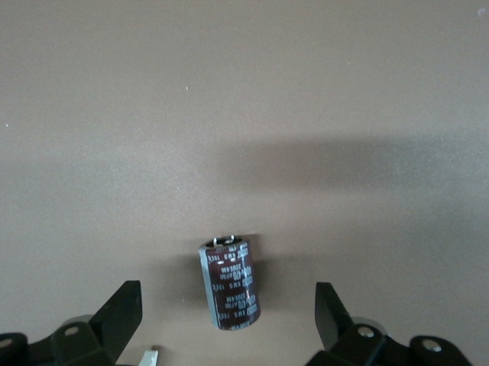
Find: distance between gripper tips and the capacitor. [centimeters]
1.7

